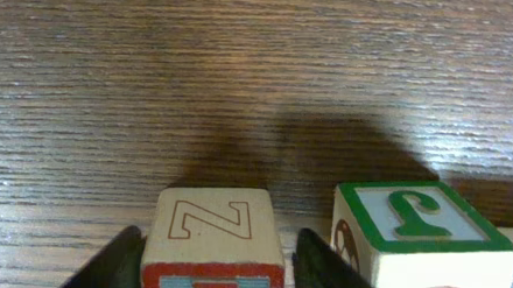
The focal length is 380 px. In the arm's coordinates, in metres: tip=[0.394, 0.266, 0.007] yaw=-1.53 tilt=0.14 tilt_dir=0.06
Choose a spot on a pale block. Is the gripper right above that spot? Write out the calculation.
Pale block: pixel (213, 262)
Where the gripper would land: (216, 247)
Offset right in the image ≈ -0.001 m
Offset up in the image ≈ 0.010 m (as if seen from straight overhead; perspective puts the point's pixel below the landing spot)
Image right, in the arm's axes = (cos(yaw), sin(yaw)) = (cos(-1.53), sin(-1.53)) = (0.041, -0.999)
Image up, in the arm's axes = (-sin(yaw), cos(yaw)) = (0.999, 0.041)
Move = offset right × image right + offset up × image up = -0.001 × (0.041, -0.999) + 0.010 × (0.999, 0.041) = (0.010, 0.001) m
Target = tip + move = (0.394, 0.266) + (0.010, 0.001) = (0.404, 0.267) m
Distance to move = √(0.010² + 0.001²) = 0.010 m
Lined up (within 0.02 m)? 0.010 < 0.02, so yes
